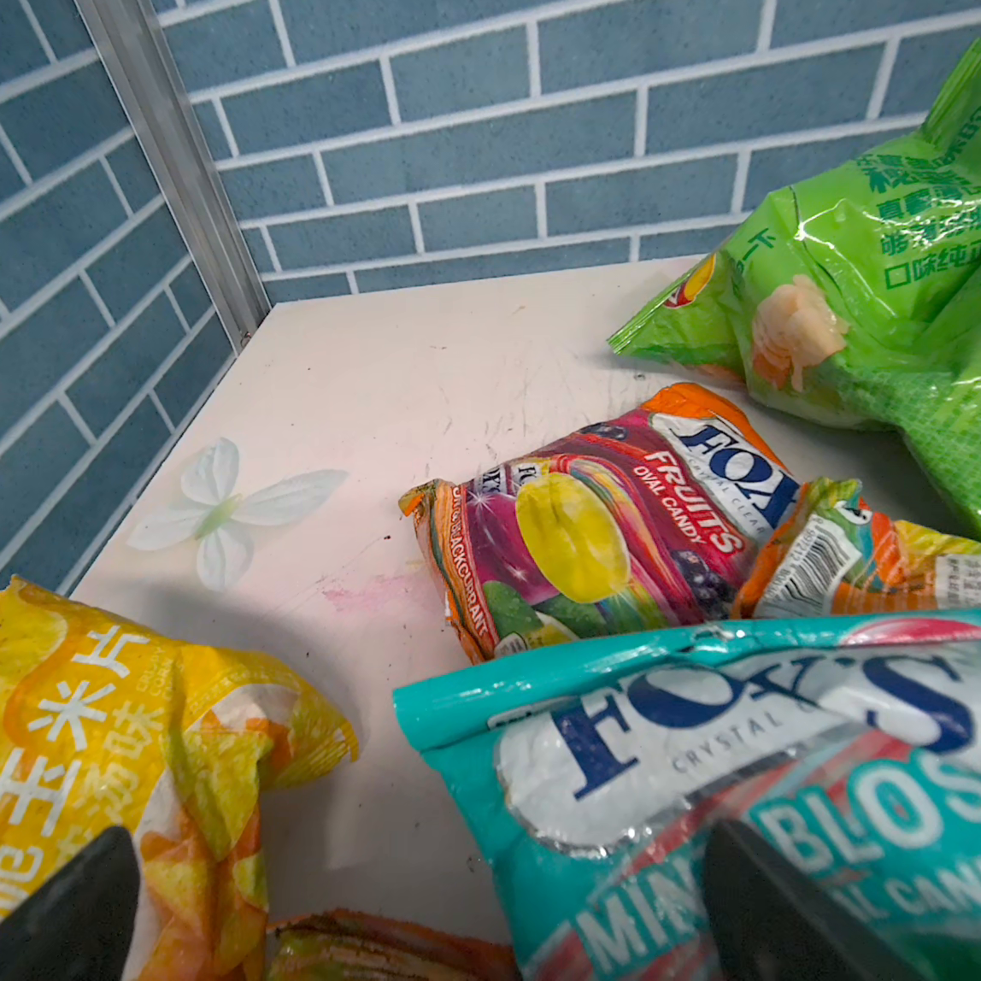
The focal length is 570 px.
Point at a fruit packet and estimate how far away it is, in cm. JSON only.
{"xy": [607, 534], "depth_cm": 18.3}
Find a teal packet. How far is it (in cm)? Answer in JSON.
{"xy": [852, 733], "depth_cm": 8.8}
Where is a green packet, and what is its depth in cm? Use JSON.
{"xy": [841, 267], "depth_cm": 21.2}
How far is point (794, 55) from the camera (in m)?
0.312
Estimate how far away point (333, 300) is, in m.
0.440
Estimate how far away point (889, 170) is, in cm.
21.8
